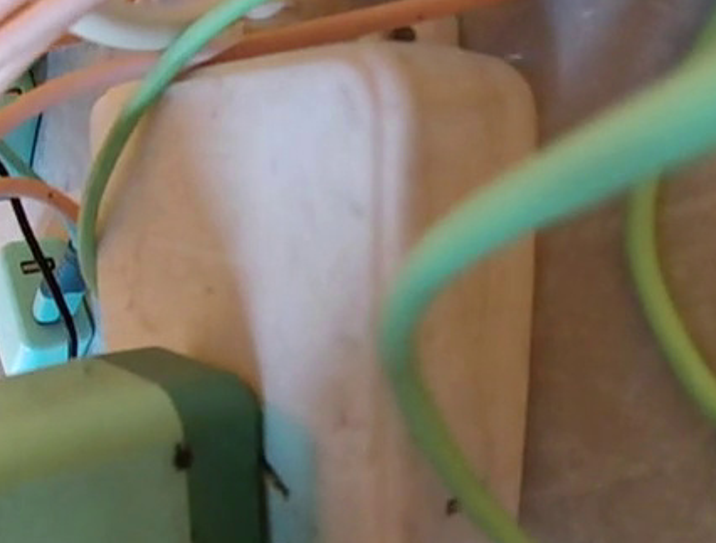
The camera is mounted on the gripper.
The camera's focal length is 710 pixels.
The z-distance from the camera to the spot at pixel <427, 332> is 7.7 cm.
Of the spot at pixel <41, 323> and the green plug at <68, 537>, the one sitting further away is the spot at pixel <41, 323>.
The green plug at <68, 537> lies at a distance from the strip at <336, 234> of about 4.5 cm.
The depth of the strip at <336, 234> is 7.7 cm.
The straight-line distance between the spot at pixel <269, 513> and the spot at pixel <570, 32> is 7.6 cm.
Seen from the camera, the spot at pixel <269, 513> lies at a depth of 9.4 cm.
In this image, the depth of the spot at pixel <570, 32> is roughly 8.3 cm.
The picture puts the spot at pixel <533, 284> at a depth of 9.4 cm.
